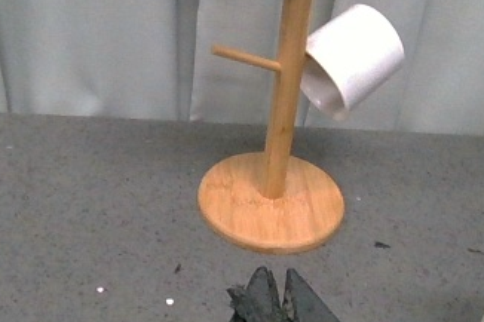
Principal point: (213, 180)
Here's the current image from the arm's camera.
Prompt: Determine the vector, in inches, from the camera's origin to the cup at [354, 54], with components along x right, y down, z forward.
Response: 4.2, -3.8, 17.7

